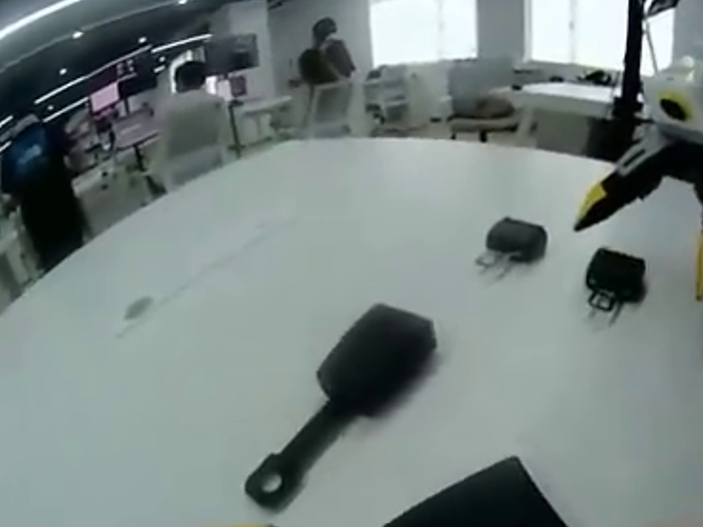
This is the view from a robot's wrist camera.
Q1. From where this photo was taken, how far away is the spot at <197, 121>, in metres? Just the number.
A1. 2.427

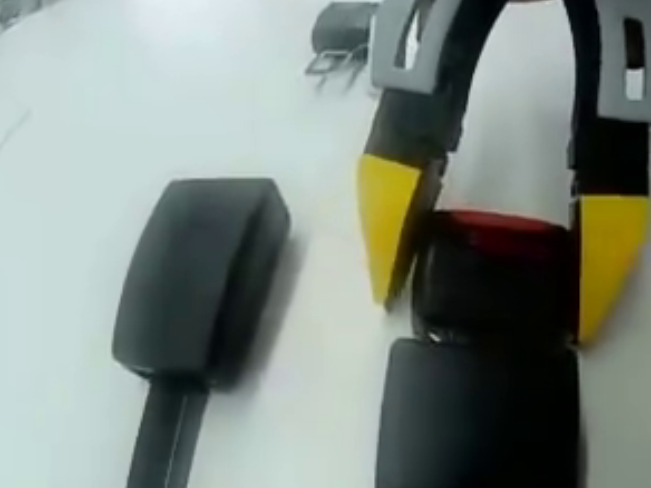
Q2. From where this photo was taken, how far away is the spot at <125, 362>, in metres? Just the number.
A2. 0.151

